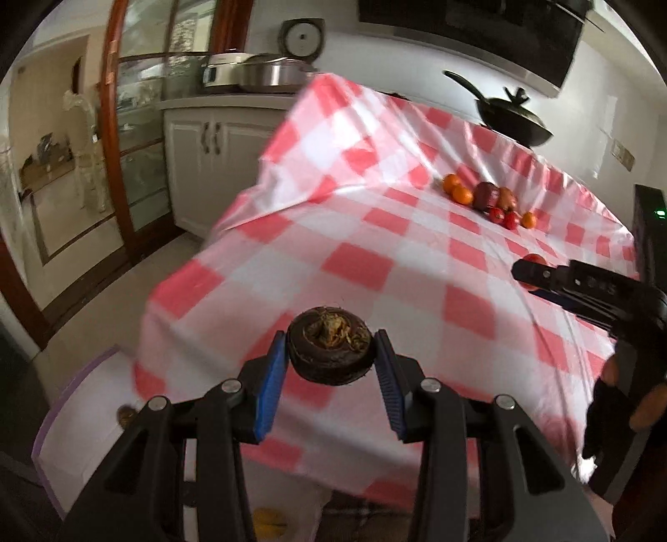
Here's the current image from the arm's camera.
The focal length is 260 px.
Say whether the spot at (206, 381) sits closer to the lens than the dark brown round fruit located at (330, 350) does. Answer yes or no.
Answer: No
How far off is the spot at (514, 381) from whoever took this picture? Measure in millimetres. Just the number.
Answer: 157
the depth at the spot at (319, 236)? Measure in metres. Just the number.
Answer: 0.264
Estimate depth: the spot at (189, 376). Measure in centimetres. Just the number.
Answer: 15.0
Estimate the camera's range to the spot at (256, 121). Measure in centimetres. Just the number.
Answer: 70.6
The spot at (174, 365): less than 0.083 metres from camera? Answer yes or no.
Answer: No
